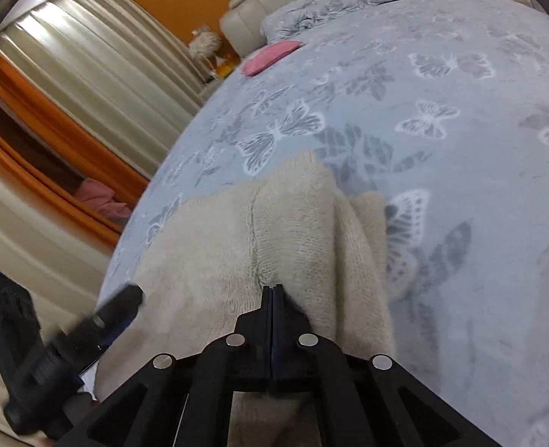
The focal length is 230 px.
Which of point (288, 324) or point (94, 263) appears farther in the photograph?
point (94, 263)

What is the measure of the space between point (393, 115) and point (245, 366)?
24.8 centimetres

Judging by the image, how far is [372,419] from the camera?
0.048 m

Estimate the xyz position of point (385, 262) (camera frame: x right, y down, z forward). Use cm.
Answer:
(6.7, 2.3, 12.8)

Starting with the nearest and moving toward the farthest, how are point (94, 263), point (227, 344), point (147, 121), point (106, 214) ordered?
point (227, 344)
point (94, 263)
point (106, 214)
point (147, 121)

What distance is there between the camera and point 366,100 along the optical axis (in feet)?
0.797

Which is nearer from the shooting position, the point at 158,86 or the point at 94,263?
the point at 94,263

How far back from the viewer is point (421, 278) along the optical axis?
0.379 ft

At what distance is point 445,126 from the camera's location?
0.156 m

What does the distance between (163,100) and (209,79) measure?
54.6cm

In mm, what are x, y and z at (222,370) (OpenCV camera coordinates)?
(-16, 45, 60)

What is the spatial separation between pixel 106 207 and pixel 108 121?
0.527m

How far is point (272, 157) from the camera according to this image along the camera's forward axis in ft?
0.940

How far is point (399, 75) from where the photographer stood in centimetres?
23.5

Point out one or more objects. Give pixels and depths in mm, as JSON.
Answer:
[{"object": "bedspread", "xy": [465, 133], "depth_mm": 139}]

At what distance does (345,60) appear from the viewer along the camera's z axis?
35.7 centimetres

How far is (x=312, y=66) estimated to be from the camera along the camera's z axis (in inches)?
16.98

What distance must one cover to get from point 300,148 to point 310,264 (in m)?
0.188
